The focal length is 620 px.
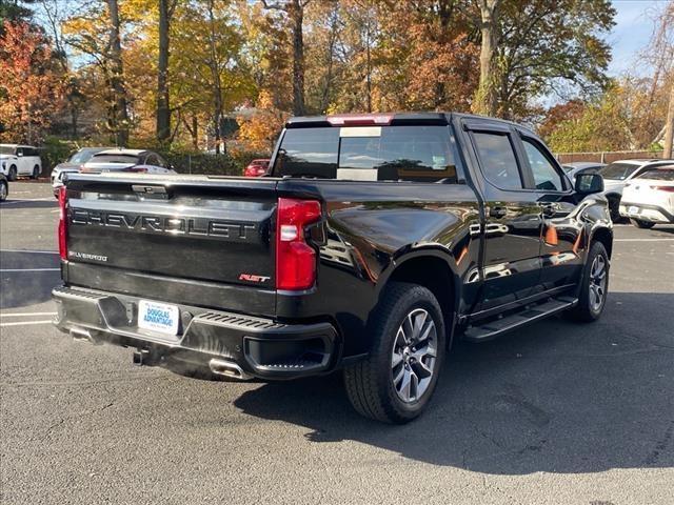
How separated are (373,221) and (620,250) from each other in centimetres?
932

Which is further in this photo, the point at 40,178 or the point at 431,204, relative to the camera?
the point at 40,178

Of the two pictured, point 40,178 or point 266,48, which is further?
point 266,48

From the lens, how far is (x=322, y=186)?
3.21 metres

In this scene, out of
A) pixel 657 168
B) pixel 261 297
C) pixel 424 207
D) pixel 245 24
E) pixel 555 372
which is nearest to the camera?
pixel 261 297

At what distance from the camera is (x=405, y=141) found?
15.1 ft

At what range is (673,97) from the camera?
22000 millimetres

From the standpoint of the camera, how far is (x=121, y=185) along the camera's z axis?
3633mm

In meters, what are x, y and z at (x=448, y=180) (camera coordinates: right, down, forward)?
(0.79, -0.52, 4.40)

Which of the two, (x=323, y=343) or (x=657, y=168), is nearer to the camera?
(x=323, y=343)

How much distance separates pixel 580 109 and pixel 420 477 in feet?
105

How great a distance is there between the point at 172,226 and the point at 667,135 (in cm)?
2450

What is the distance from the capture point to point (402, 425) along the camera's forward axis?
3824 millimetres

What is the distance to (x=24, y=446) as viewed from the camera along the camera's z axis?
135 inches

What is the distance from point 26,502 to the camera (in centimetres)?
289

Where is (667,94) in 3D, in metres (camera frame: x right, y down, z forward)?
(13.41, -6.44, 25.00)

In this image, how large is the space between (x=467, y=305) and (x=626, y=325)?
8.97 ft

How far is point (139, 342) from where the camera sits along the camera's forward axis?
3.51 m

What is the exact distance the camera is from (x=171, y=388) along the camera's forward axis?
434cm

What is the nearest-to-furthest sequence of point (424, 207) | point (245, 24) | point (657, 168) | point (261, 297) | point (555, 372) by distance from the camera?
point (261, 297)
point (424, 207)
point (555, 372)
point (657, 168)
point (245, 24)

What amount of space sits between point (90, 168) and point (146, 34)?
71.7ft

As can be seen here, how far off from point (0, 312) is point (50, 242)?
179 inches

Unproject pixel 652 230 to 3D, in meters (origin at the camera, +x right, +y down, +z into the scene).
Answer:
(7.54, -0.52, 14.71)
